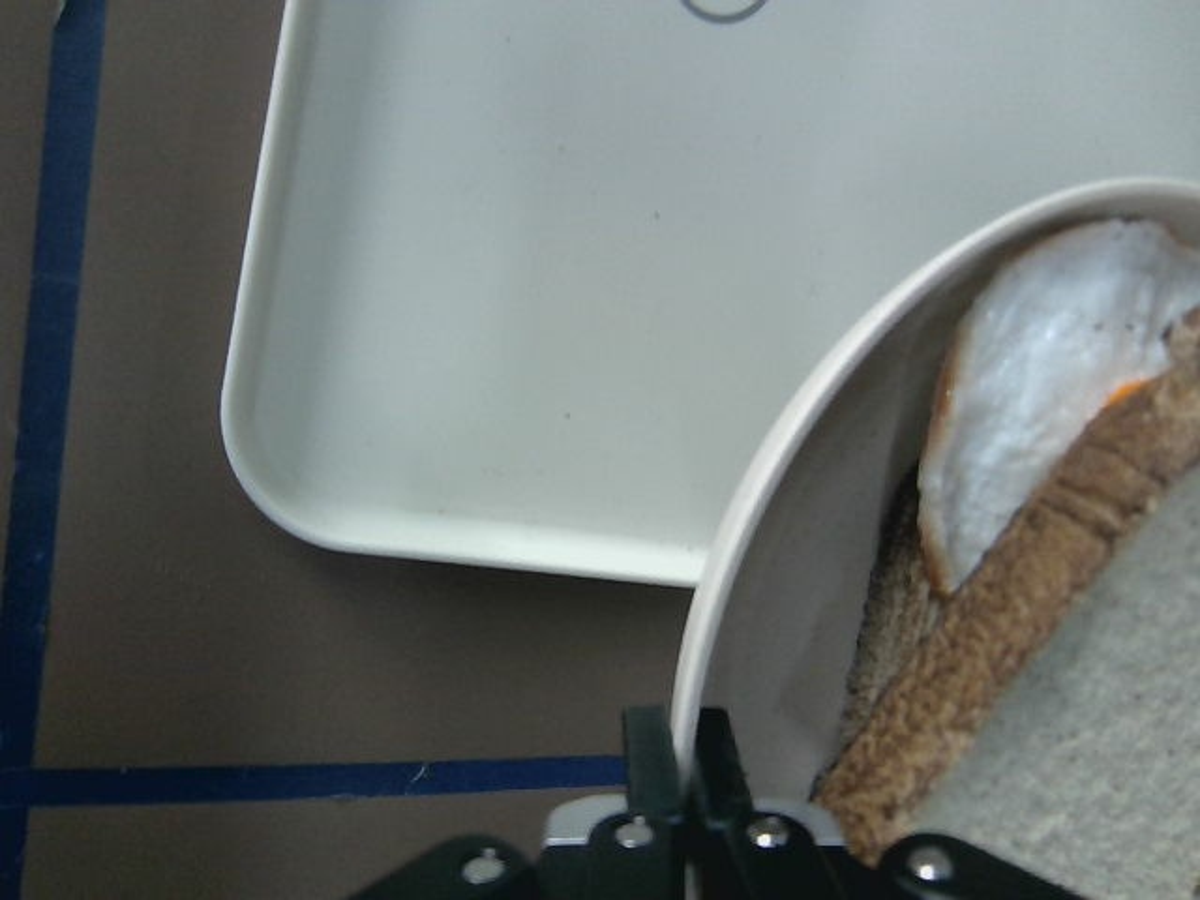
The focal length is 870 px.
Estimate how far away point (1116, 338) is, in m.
0.148
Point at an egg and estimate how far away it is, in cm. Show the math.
Pixel: (1060, 338)
Endpoints: (918, 490), (1165, 231)
Size in pixels = sqrt((1165 - 918)^2 + (490 - 231)^2) = 358 px
True size: about 6.1 cm
Depth = focal length * true size / size in pixels = 870 * 6.1 / 358 = 14.8 cm
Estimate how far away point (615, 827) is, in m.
0.115
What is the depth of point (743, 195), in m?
0.262
